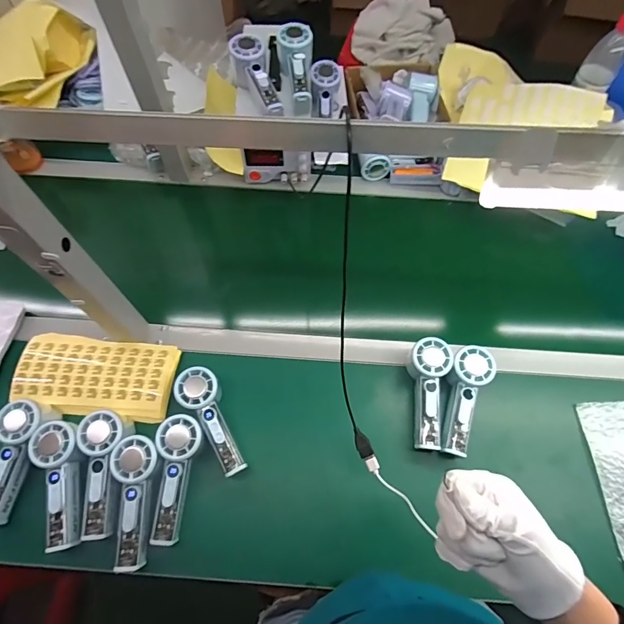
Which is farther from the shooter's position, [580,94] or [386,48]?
[386,48]

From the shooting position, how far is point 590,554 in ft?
1.695

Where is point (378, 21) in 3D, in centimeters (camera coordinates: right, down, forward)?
(20.8, -91.0, 124.4)

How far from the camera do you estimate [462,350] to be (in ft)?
1.875

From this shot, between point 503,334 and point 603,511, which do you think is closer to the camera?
point 603,511

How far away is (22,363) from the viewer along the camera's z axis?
0.593 metres

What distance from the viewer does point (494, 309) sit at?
1176 mm

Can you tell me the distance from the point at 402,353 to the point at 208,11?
131.7 cm

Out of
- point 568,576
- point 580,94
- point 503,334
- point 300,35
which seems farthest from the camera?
point 503,334

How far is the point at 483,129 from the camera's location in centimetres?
28.0

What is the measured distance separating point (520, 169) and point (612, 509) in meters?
0.506

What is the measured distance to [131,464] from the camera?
505 millimetres

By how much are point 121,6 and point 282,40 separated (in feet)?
0.799

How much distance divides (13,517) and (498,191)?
0.689 m

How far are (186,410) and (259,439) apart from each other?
11.7 cm

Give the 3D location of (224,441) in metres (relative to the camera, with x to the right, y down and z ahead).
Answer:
(-0.118, 0.175, 0.536)

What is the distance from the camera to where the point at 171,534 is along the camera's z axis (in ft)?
1.634

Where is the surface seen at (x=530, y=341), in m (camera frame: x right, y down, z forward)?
(0.653, 0.089, 1.187)

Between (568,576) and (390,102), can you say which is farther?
(390,102)

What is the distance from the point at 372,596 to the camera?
0.388 meters

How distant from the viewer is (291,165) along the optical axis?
0.753m

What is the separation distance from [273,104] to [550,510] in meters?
0.705

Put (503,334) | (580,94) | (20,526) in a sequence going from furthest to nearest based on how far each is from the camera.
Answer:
(503,334) → (580,94) → (20,526)
